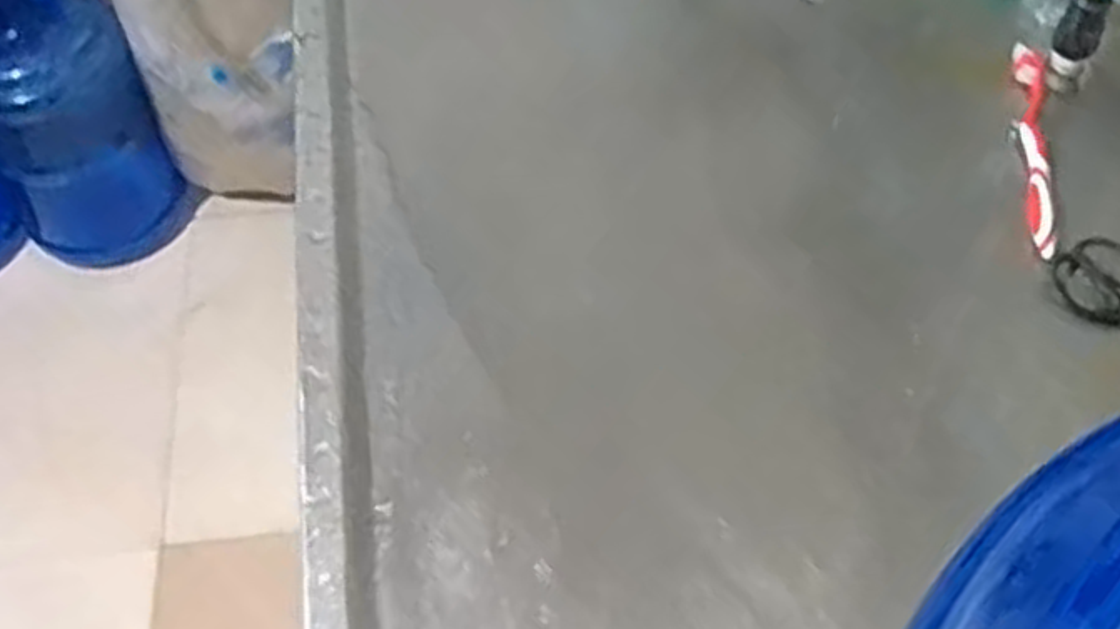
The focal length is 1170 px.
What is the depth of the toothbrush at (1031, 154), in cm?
75.6
